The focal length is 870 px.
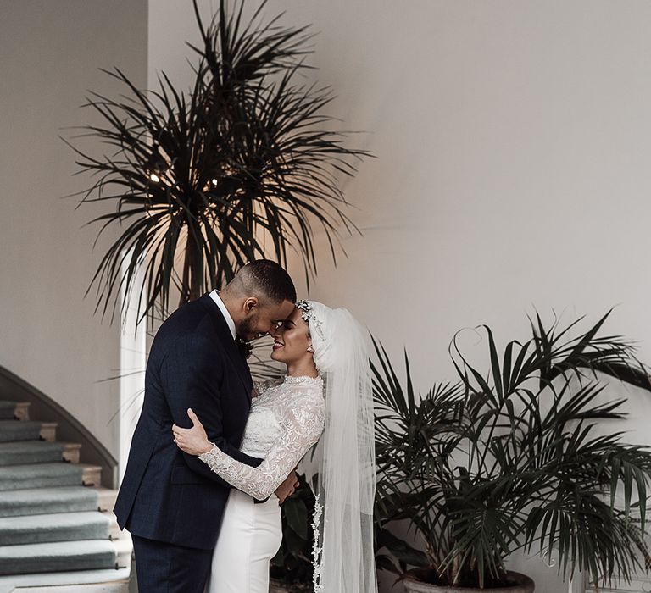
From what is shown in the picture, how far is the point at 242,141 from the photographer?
438cm

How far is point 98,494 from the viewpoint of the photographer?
6.31 meters

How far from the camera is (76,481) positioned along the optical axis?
6660mm

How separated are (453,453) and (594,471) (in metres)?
1.10

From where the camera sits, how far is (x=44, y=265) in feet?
25.6

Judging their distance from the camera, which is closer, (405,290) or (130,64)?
(405,290)

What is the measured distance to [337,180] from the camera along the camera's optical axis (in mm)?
5172

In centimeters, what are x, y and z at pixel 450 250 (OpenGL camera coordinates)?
(64, 24, -443)

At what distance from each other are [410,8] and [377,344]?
1850mm

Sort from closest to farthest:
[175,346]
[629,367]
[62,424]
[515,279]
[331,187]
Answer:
[175,346]
[629,367]
[515,279]
[331,187]
[62,424]

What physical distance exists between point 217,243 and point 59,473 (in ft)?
11.0

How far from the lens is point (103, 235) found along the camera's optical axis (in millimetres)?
7523

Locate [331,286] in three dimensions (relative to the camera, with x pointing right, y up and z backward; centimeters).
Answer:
(3, 6, -523)

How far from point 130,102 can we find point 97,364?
2.33 m

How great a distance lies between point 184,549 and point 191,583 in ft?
0.35

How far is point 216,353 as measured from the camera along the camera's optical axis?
2566mm

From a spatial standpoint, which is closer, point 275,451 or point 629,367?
point 275,451

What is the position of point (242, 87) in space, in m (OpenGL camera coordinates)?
(-0.43, 1.08, -4.48)

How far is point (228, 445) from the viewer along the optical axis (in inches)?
102

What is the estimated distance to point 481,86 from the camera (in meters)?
4.32

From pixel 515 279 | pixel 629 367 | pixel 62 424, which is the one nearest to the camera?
pixel 629 367

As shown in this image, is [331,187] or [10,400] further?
[10,400]

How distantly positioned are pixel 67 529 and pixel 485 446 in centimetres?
323
